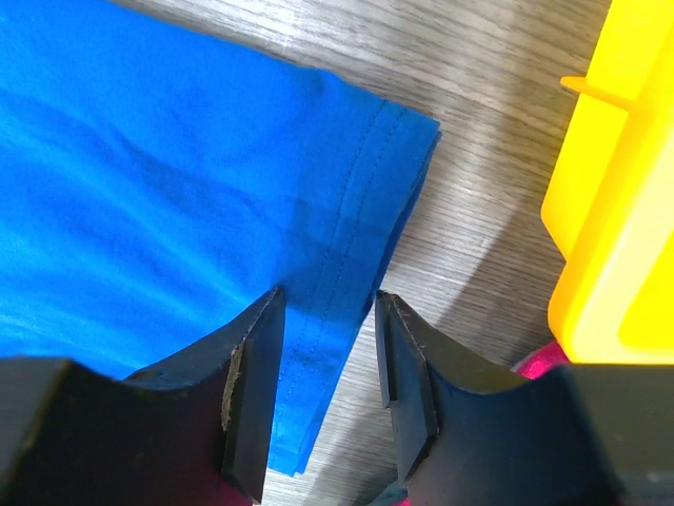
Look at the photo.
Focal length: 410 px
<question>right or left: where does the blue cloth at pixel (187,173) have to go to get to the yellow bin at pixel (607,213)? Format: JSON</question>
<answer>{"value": "right"}</answer>
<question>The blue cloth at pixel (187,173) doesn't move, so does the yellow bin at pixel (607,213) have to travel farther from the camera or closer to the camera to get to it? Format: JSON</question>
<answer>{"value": "farther"}</answer>
